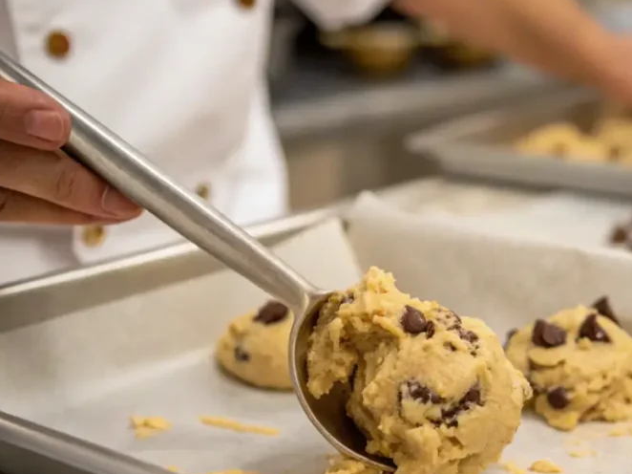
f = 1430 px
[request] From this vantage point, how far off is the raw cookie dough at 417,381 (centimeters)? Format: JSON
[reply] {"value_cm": 37.6}
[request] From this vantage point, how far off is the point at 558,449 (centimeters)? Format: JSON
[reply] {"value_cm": 40.9}
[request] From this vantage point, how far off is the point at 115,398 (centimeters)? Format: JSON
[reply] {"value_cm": 43.1}
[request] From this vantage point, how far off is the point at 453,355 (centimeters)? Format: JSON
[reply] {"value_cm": 38.0}
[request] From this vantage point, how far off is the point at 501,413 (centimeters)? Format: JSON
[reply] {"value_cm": 38.0}
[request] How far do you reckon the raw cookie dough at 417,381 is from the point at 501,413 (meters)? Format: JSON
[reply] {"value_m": 0.024}
